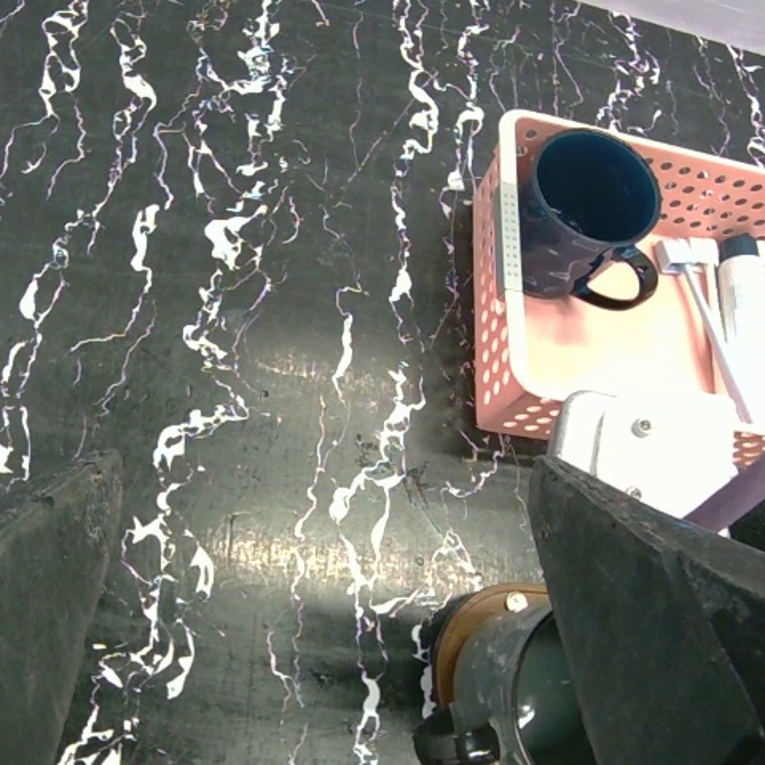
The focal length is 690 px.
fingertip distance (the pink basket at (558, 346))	38.0 cm
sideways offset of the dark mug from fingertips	right 18.6 cm
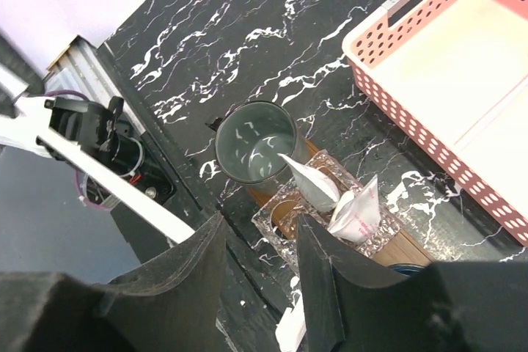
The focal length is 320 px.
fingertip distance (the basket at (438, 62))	36.8 cm
